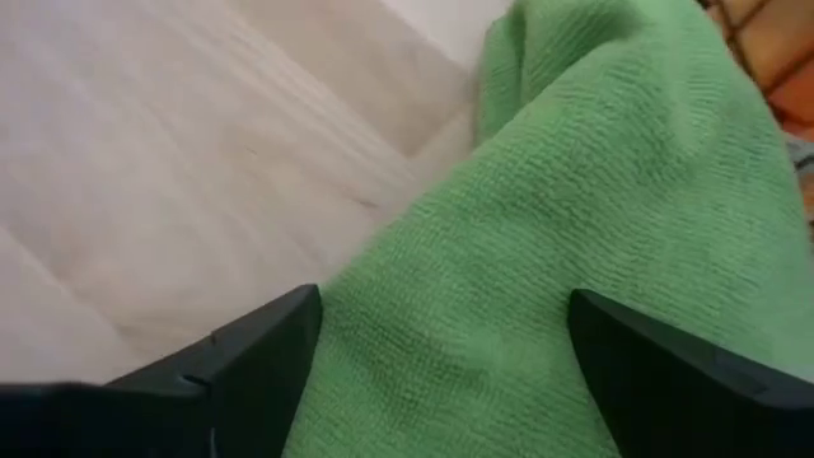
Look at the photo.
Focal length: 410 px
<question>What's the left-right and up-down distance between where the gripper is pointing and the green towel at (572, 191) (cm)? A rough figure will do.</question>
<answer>right by 3 centimeters, then up by 3 centimeters</answer>
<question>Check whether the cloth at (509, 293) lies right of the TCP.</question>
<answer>yep</answer>
